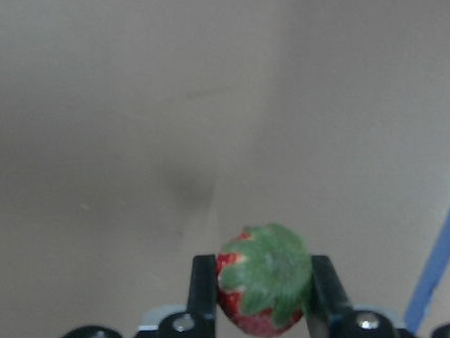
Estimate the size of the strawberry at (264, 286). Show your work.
Physical span ≈ 3.1 cm
Opposite edges: (264, 226), (264, 337)
Span in pixels = 337 − 226 = 111 px
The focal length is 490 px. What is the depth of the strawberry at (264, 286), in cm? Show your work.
Depth = focal length × physical span / span in pixels = 490 × 3.1 / 111 = 13.7 cm
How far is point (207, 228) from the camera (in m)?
0.174
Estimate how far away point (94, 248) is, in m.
0.171
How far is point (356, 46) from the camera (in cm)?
15.7
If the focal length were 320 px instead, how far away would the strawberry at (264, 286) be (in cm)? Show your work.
Depth = focal length × physical span / span in pixels = 320 × 3.1 / 111 = 8.9 cm
